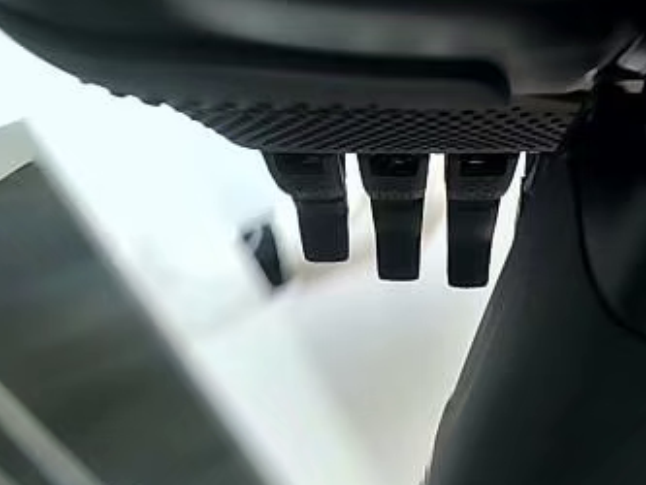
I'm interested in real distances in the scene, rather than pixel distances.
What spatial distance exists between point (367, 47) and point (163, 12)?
0.058 feet

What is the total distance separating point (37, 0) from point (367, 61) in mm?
29

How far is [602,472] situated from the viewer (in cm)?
5.8

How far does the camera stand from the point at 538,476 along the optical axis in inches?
2.41

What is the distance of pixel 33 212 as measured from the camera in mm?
404

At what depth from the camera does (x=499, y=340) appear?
0.215 ft

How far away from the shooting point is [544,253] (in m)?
0.059

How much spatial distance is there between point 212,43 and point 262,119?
0.092 feet

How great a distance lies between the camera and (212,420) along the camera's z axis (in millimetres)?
495

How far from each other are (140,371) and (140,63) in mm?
428

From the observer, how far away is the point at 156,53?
6.0 cm

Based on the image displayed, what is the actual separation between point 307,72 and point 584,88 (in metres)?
0.028

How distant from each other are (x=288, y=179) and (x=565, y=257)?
81 millimetres

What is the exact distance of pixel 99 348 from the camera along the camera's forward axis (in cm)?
44.1

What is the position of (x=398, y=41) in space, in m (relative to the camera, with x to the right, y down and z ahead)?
(0.007, -0.018, 0.053)

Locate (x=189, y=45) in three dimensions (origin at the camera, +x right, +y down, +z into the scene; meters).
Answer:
(-0.012, -0.018, 0.058)

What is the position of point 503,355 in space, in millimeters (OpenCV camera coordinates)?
(20, 13, 64)

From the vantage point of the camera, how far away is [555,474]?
60mm
